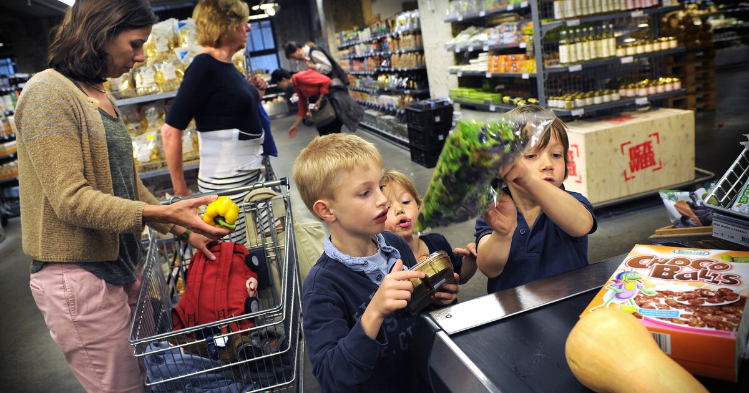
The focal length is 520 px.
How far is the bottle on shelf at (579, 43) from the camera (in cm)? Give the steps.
Edges: (577, 29), (580, 61)
Actual size ≈ 28.7 cm
Size in the image = sqrt((580 - 577)^2 + (61 - 29)^2) = 32 px
Distance from the camera = focal length * actual size / size in the image = 520 * 28.7 / 32 = 466.4 cm
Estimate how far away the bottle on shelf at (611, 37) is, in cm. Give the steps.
Edges: (609, 23), (613, 55)
Actual size ≈ 29.4 cm
Size in the image = sqrt((613 - 609)^2 + (55 - 23)^2) = 32 px
Distance from the camera = focal length * actual size / size in the image = 520 * 29.4 / 32 = 477.8 cm
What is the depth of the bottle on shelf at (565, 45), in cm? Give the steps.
Edges: (563, 30), (565, 63)
Actual size ≈ 29.9 cm
Size in the image = sqrt((565 - 563)^2 + (63 - 30)^2) = 33 px
Distance from the camera = focal length * actual size / size in the image = 520 * 29.9 / 33 = 471.2 cm
